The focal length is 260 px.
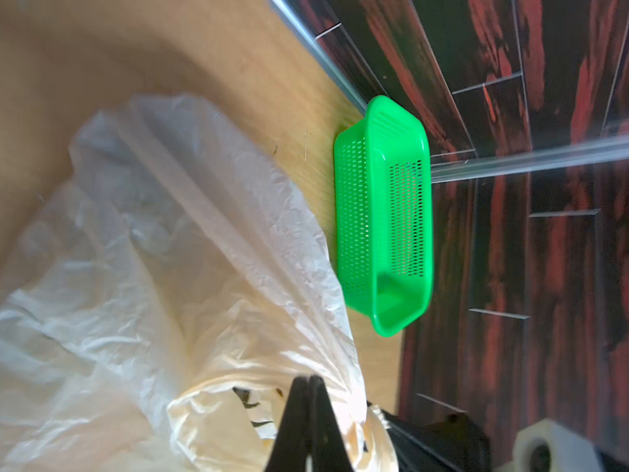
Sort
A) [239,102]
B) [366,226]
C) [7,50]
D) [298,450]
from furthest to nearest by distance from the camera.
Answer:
[366,226] > [239,102] > [7,50] > [298,450]

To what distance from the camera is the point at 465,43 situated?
1.394ft

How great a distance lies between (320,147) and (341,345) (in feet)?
1.235

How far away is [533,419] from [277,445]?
0.741m

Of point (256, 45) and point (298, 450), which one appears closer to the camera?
point (298, 450)

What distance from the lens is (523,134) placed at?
59.9 cm

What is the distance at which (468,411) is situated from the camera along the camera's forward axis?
0.631 meters

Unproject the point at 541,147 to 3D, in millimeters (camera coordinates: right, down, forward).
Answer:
(513, -189, 632)

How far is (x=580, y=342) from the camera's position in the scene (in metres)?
0.551

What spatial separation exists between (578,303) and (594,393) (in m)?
0.156

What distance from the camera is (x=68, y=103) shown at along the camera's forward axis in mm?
214

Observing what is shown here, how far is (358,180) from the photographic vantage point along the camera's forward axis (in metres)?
0.438

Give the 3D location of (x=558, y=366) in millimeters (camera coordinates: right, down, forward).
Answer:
(495, 249, 561)

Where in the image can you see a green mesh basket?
(381, 212)

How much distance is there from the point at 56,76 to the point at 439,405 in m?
0.862

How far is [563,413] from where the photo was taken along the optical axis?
21.27 inches

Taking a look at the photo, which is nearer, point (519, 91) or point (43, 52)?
point (43, 52)

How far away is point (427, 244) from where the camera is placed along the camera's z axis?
23.46 inches
